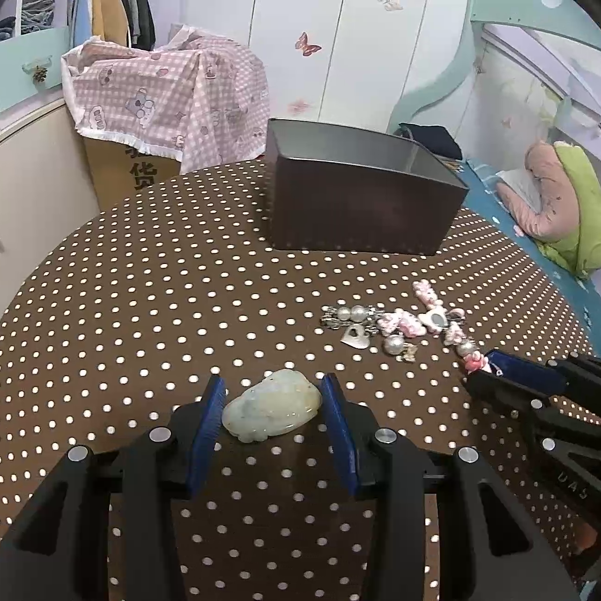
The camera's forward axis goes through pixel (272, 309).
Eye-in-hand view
What is the camera-relative position of the pale green jade pendant, in cm, with the axes x right, y down, z forward?
(-0.2, 4.1, 11.7)
